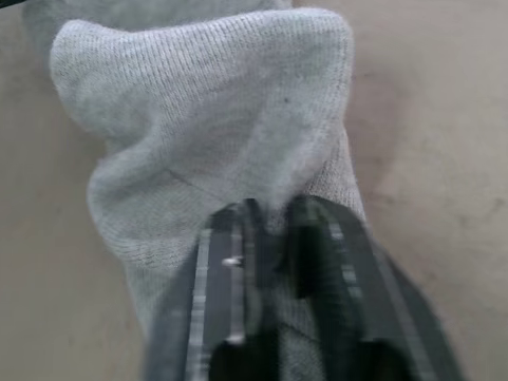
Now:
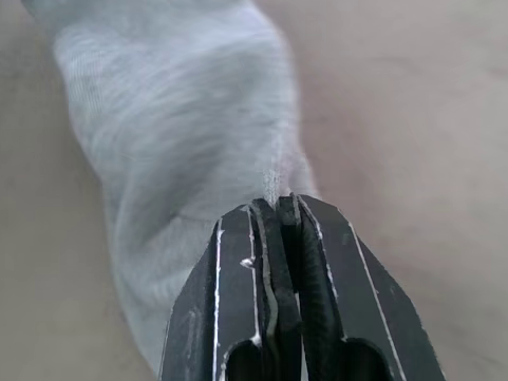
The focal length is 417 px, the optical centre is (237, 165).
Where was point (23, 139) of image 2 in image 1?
[29, 134]
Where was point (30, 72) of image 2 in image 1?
[32, 59]
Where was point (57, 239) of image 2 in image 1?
[69, 243]
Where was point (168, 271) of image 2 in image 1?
hidden
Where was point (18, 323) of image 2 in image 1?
[32, 341]
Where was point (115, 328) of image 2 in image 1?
[138, 347]
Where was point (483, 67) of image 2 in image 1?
out of view
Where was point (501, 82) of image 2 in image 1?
out of view
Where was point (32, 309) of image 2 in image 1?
[46, 325]
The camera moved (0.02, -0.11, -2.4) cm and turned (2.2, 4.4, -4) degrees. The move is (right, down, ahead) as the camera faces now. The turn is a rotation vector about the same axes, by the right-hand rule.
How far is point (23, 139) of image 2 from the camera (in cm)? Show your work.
In image 1: (29, 134)
Lens distortion: small
Corrected for the turn = (29, 134) rotated by (-2.2, -4.4, 4) degrees = (-10, 133)
Parallax in x = -10 - 23 = -33 px
Pixels from centre = -10 - 237 = -247 px
Depth = (focal length · move right - pixels from centre · move ahead) / parallax = (417 · 0.02 - (-247) · (-2.4)) / (-33) = (8.34 - 592.8) / (-33) = -584.46 / (-33) = 17.7 cm
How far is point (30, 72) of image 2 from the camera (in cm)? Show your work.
In image 1: (32, 59)
Lens distortion: small
Corrected for the turn = (32, 59) rotated by (-2.2, -4.4, 4) degrees = (1, 56)
Parallax in x = 1 - 30 = -29 px
Pixels from centre = 1 - 237 = -236 px
Depth = (focal length · move right - pixels from centre · move ahead) / parallax = (417 · 0.02 - (-236) · (-2.4)) / (-29) = (8.34 - 566.4) / (-29) = -558.06 / (-29) = 19.2 cm
